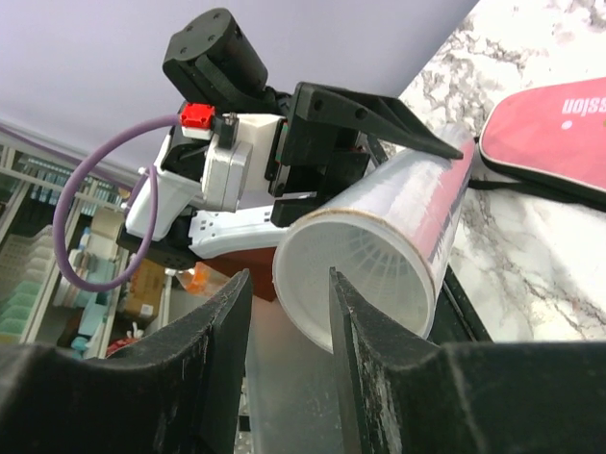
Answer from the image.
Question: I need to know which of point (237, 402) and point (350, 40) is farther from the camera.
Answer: point (350, 40)

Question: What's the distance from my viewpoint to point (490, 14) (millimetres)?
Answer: roughly 570 mm

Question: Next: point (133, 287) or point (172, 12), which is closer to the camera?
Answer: point (172, 12)

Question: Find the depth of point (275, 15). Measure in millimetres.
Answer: roughly 610 mm

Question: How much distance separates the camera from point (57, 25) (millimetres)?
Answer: roughly 554 mm

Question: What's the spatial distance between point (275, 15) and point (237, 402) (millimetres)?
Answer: roughly 634 mm

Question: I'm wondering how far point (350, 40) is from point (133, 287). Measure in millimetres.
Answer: roughly 1977 mm

